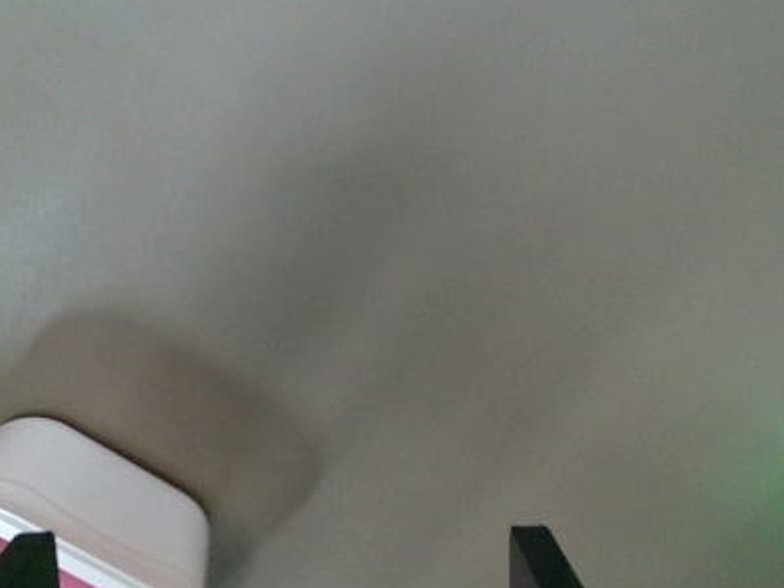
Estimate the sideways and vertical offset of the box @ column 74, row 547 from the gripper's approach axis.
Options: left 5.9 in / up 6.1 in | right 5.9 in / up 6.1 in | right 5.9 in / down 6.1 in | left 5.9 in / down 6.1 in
left 5.9 in / down 6.1 in
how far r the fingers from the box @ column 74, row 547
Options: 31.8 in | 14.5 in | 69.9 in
14.5 in
